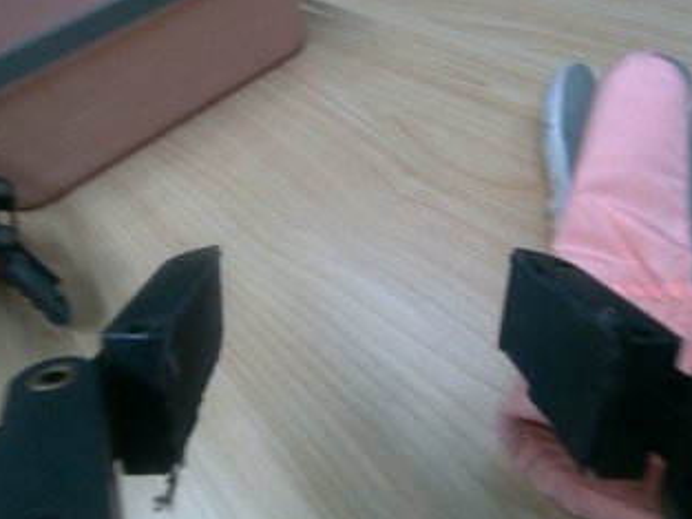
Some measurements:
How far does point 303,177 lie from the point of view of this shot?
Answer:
0.270 m
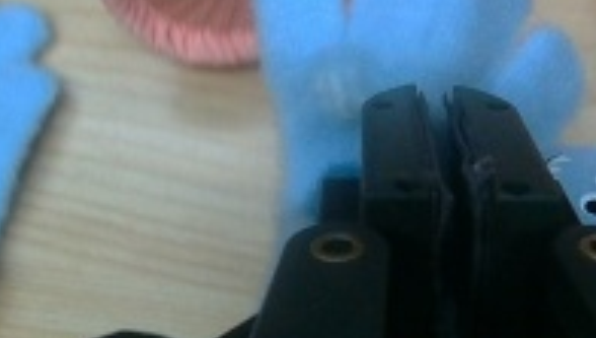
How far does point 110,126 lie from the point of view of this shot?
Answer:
0.198 m
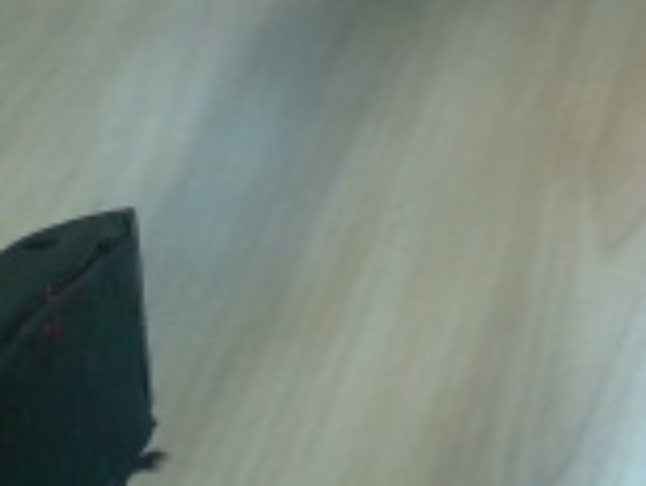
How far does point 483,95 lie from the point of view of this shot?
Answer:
0.231 m
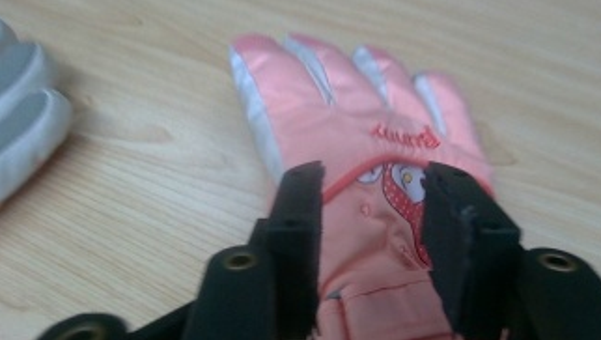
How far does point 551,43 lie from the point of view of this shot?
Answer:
0.231 m
